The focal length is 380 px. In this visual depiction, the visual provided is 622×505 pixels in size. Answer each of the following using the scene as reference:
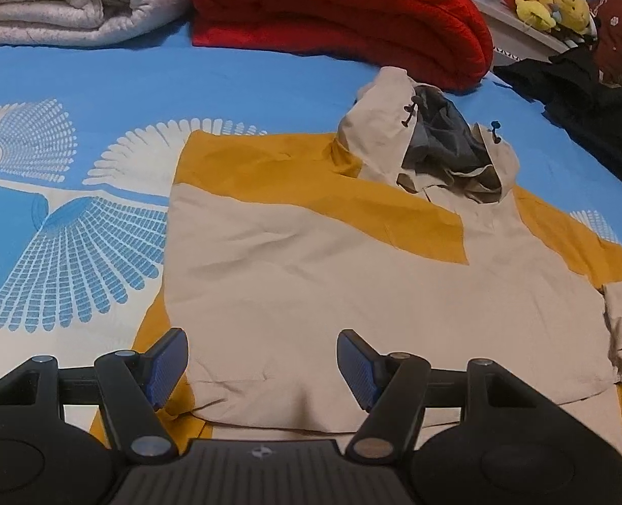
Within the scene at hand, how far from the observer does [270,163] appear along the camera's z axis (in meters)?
0.357

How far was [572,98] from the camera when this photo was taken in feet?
2.567

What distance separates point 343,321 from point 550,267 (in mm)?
298

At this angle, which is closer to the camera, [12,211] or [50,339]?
[50,339]

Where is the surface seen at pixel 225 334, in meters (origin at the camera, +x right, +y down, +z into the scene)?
(-0.059, 0.058, 0.256)

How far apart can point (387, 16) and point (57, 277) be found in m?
0.619

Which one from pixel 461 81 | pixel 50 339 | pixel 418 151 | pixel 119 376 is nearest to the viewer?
pixel 119 376

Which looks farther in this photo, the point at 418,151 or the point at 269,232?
the point at 418,151

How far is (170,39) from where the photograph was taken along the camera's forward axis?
1.882 feet

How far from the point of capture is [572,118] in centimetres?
76.1

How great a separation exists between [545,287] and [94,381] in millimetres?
447

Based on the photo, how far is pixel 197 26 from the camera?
577 millimetres

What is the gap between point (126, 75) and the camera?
47.6cm

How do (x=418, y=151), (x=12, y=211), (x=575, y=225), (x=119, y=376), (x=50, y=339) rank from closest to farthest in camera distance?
1. (x=119, y=376)
2. (x=50, y=339)
3. (x=12, y=211)
4. (x=418, y=151)
5. (x=575, y=225)

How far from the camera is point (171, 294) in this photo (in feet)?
0.881

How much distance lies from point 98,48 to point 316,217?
53.2 centimetres

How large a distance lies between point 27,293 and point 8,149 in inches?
8.93

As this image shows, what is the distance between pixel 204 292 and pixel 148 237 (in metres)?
0.089

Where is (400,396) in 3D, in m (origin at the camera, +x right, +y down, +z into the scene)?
(0.021, 0.033, 0.081)

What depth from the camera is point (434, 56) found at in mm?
609

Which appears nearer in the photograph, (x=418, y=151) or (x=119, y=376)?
(x=119, y=376)

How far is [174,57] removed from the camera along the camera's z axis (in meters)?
0.531

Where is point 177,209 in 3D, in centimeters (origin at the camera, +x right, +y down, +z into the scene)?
(-11.6, -3.8, 31.4)
